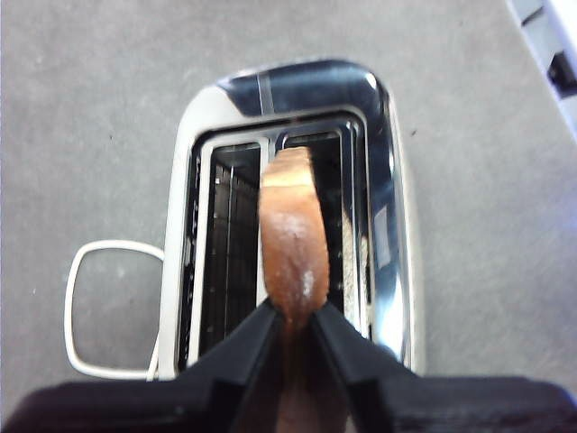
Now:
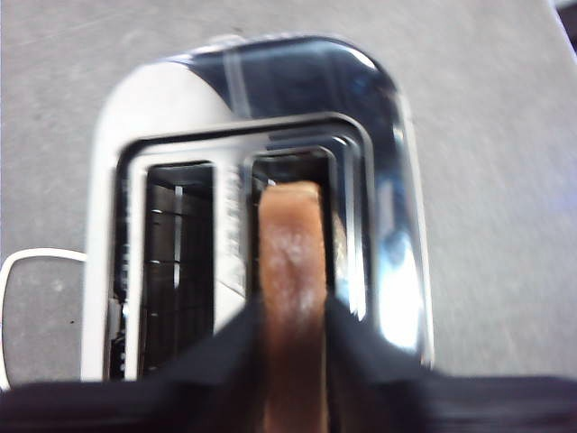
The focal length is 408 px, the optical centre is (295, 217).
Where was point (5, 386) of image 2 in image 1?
[70, 358]
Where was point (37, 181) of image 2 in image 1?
[108, 187]
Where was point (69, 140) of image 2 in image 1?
[137, 154]
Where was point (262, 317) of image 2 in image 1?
on the gripper
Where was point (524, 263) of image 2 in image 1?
[509, 244]
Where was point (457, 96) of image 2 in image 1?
[452, 113]
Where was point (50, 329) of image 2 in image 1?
[112, 308]
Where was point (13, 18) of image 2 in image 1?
[94, 59]
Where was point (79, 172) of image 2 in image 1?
[144, 179]
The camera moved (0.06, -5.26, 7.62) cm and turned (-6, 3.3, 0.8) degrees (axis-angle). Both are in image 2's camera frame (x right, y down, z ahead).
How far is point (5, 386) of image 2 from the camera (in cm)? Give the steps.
Match in image 1: (70, 358)
Lens distortion: small
With the camera's turn undone = (70, 358) rotated by (6, -3.3, -0.8) degrees = (48, 319)
Parallax in y = 319 - 386 = -67 px
Pixels from centre = 319 - 217 = 102 px
Depth = (focal length * move down - pixels from centre * move ahead) / parallax = (408 * (-5.26) - 102 * 7.62) / (-67) = (-2146.08 - 777.24) / (-67) = -2923.32 / (-67) = 43.6 cm
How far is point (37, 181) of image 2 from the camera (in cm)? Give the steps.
Match in image 1: (108, 187)
Lens distortion: small
With the camera's turn undone = (108, 187) rotated by (6, -3.3, -0.8) degrees = (75, 145)
Parallax in x = 75 - 37 = 38 px
Pixels from centre = 75 - 295 = -220 px
Depth = (focal length * move right - pixels from centre * move ahead) / parallax = (408 * 0.06 - (-220) * 7.62) / 38 = (24.48 - (-1676.4)) / 38 = 1700.88 / 38 = 44.8 cm
